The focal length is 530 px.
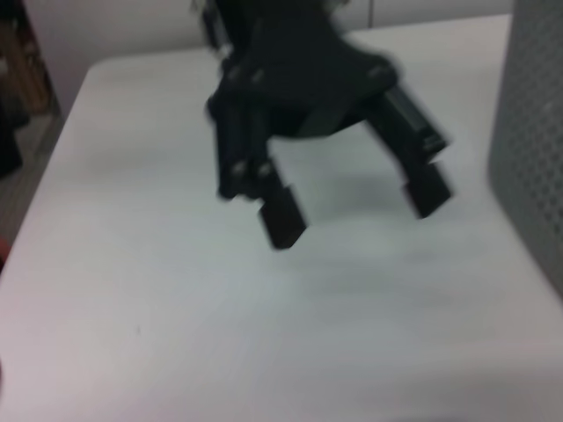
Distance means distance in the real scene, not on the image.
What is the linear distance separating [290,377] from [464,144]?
0.793 feet

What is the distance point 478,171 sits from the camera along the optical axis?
38.6 cm

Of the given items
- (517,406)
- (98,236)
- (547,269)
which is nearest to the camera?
(517,406)

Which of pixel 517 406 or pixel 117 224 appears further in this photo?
pixel 117 224

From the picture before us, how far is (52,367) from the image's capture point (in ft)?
0.943

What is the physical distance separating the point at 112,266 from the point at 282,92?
0.589 ft

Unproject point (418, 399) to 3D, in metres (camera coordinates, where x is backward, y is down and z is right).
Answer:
(-0.253, 0.087, 0.062)

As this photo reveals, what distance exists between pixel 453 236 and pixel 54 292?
25.0cm

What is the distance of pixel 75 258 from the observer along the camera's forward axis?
0.354 meters

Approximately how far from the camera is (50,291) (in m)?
0.332

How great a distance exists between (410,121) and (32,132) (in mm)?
2146

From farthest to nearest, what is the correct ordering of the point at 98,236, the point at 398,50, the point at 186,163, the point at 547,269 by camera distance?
the point at 398,50, the point at 186,163, the point at 98,236, the point at 547,269

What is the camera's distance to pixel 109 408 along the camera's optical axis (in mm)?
265

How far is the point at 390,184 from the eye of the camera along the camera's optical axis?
38.4cm

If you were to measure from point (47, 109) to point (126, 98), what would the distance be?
1.937 m

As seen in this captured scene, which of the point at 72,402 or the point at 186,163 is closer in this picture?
the point at 72,402

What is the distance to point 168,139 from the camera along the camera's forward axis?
1.516ft

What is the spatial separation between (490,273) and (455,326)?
4.6cm

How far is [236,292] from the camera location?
317 millimetres

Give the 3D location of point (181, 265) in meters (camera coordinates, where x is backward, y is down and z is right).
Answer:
(-0.339, 0.033, -0.067)

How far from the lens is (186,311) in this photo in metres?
0.309

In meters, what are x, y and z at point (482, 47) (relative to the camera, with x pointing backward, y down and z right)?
(-0.555, -0.173, 0.202)
